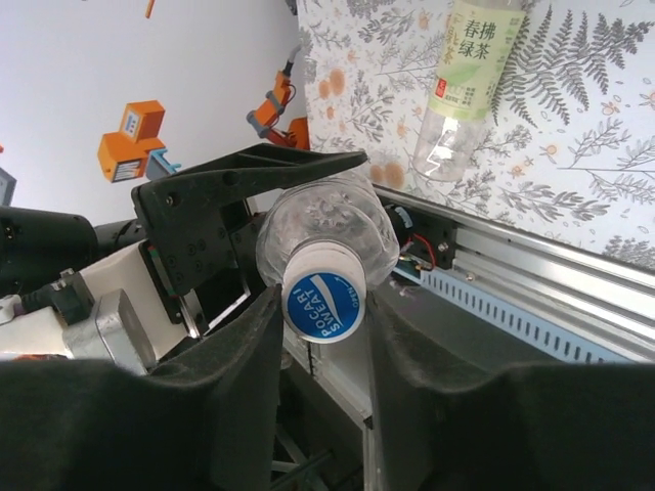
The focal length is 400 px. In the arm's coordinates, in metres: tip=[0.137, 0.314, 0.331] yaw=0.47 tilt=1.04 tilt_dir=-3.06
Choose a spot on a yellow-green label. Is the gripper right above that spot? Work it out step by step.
Yellow-green label: at (481, 35)
Going straight down, the gripper lands: right of the image
Offset right in the image ~ -0.163 m
Offset up in the image ~ 0.072 m
Image right, in the arm's axes = (cos(yaw), sin(yaw)) = (cos(0.47), sin(0.47)) = (0.892, 0.453)
Image up, in the arm's axes = (-sin(yaw), cos(yaw)) = (-0.453, 0.892)
Move = offset right * image right + offset up * image up = -0.163 * (0.892, 0.453) + 0.072 * (-0.453, 0.892) = (-0.178, -0.010) m
New position = tip + move = (0.137, 0.314) + (-0.178, -0.010) = (-0.041, 0.304) m
Distance to move = sqrt((-0.178)**2 + (-0.010)**2) = 0.178 m
Lined up (within 0.02 m)? 0.178 >= 0.02, so no
